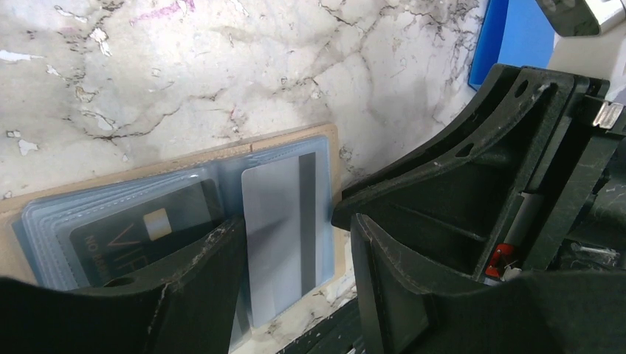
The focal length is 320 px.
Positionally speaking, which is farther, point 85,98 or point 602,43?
point 602,43

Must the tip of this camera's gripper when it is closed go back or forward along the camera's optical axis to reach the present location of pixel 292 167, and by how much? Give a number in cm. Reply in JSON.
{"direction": "forward", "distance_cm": 2.0}

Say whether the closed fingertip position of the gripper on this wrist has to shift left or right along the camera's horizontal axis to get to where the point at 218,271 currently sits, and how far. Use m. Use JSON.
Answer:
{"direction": "left", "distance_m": 0.024}

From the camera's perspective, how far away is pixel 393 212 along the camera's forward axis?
0.172 metres

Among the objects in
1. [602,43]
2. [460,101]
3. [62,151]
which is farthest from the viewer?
[460,101]

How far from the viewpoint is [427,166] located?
157 mm

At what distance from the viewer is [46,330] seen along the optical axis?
0.041m

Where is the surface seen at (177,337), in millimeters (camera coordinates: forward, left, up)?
(71, 31, -35)

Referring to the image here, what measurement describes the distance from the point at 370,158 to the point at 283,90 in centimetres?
8.4

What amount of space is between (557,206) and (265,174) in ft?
0.422

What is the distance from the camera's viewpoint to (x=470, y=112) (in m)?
0.169

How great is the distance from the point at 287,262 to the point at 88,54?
0.127 meters

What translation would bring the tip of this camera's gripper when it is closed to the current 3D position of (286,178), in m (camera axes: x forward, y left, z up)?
(0.017, 0.008, 0.020)

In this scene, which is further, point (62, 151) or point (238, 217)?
point (238, 217)

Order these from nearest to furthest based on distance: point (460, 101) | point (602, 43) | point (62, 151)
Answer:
1. point (62, 151)
2. point (602, 43)
3. point (460, 101)

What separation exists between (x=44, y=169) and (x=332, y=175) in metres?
0.136

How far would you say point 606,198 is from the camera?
135mm

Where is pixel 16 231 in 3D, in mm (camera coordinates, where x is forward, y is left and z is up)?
(104, 98, -17)

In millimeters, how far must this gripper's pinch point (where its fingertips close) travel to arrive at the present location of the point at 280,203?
21

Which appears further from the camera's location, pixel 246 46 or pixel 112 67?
pixel 246 46

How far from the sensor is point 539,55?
0.342 meters

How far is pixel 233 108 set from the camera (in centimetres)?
14.7

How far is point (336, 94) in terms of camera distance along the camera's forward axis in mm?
187

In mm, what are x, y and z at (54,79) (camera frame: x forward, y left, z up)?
(104, 86, 34)

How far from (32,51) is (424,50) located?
0.224 m

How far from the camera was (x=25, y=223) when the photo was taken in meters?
0.104

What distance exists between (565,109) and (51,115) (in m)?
0.187
